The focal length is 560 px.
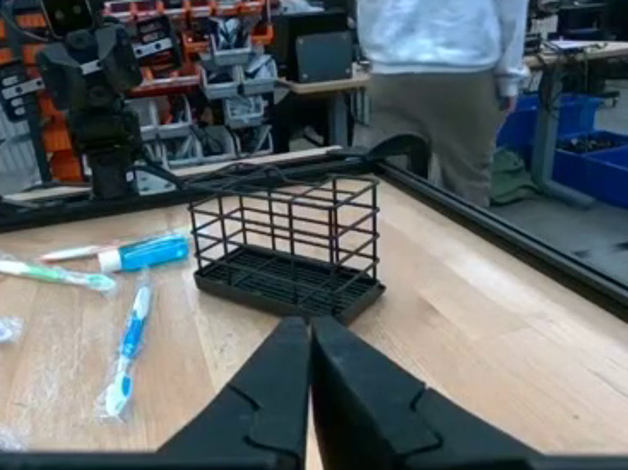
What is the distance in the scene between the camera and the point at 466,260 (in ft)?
1.759

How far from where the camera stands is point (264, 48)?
2.278 m

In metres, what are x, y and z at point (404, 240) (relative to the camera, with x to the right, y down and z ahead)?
(0.092, 0.006, 0.587)

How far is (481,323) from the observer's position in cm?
43.3

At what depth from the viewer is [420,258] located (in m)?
0.545

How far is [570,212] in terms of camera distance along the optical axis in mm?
2935

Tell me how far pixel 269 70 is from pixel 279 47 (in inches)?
5.67

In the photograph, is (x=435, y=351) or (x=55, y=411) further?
(x=435, y=351)

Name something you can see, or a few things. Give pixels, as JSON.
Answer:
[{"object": "person", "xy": [440, 36]}, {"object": "caddy", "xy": [286, 241]}]

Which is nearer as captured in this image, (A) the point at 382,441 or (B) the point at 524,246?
(A) the point at 382,441

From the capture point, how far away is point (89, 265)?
56.4 cm

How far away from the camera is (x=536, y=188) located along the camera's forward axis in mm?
3206

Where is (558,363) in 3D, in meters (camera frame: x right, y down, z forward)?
(0.161, 0.085, 0.385)

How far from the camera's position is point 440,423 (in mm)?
66

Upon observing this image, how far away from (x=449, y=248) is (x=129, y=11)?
1.988 meters

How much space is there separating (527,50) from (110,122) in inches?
97.39

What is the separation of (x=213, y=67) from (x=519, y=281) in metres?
1.969

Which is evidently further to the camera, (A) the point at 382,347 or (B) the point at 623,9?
(B) the point at 623,9
